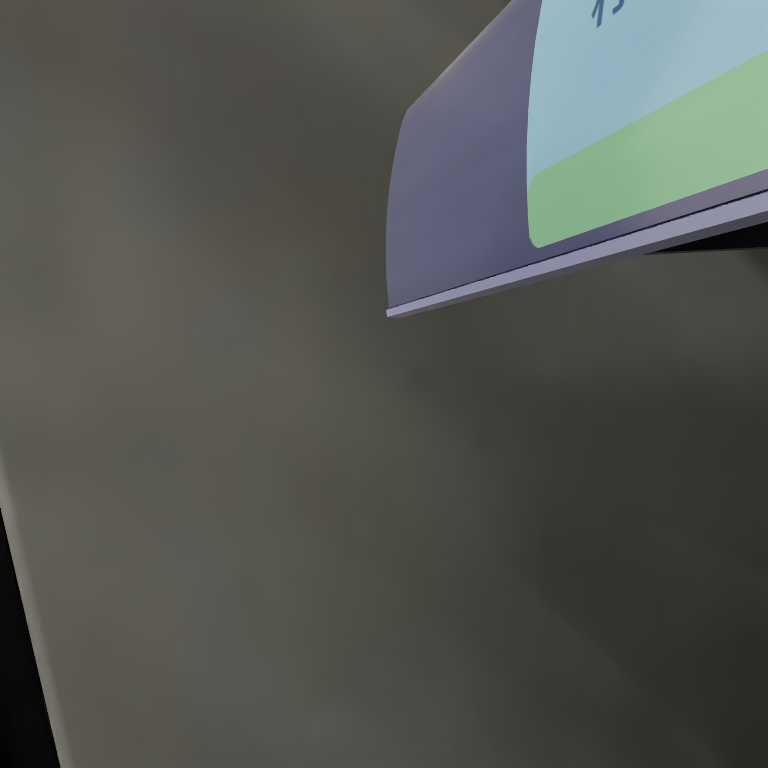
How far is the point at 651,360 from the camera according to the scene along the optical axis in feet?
1.052

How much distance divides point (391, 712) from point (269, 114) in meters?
0.252

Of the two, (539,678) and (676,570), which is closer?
(539,678)

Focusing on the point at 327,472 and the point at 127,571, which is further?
the point at 327,472

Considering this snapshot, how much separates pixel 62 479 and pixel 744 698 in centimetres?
35.7

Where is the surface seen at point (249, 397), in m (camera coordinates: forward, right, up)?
(0.250, -0.053, -0.005)

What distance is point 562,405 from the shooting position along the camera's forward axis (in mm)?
302

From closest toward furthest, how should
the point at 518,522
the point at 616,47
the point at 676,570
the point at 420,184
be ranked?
the point at 616,47 < the point at 420,184 < the point at 518,522 < the point at 676,570

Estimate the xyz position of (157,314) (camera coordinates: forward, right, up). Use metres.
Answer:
(0.238, -0.085, 0.026)

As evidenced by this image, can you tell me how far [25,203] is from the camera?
22.3 centimetres

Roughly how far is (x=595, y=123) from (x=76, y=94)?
0.730 feet

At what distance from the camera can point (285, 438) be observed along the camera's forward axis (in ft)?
0.836

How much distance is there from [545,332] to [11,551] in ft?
0.771

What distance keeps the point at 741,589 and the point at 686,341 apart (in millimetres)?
138

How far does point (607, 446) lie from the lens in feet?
1.020

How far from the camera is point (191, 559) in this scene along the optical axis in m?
0.242

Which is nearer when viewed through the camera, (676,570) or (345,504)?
(345,504)

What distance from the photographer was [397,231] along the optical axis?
12.1 centimetres

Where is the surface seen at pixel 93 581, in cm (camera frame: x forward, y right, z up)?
(23.0, -10.5, -7.1)

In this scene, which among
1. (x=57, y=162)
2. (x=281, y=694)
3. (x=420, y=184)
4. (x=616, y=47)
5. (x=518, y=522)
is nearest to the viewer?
(x=616, y=47)

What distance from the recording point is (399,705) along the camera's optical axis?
10.71 inches

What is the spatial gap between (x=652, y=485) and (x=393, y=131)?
212 mm

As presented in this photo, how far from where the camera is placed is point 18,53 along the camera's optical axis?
8.74 inches
